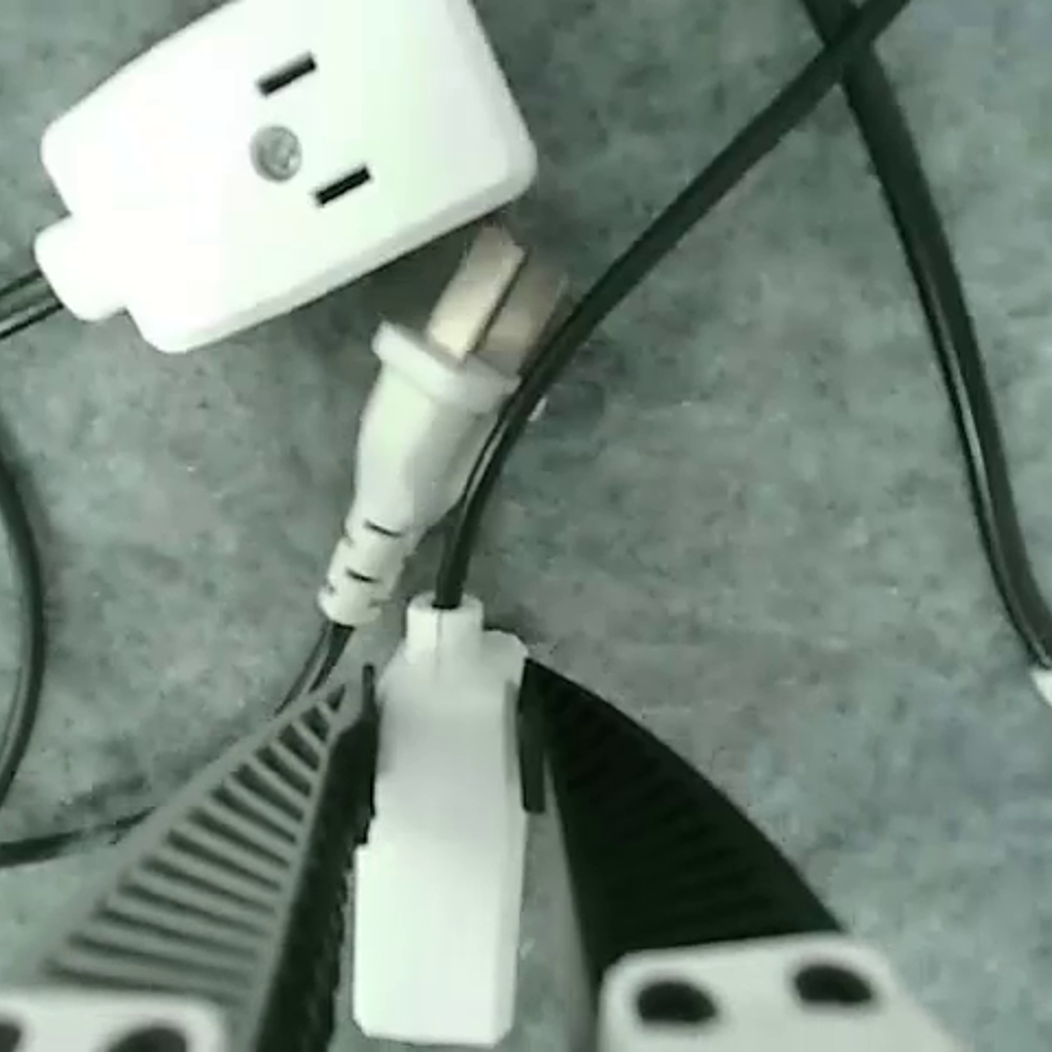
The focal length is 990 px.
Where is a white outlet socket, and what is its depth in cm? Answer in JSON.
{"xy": [286, 165], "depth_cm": 10.7}
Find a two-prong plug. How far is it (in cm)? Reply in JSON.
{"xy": [419, 428], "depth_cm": 11.9}
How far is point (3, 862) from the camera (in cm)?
14.9
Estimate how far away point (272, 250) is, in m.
0.110
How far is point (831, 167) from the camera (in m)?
0.131
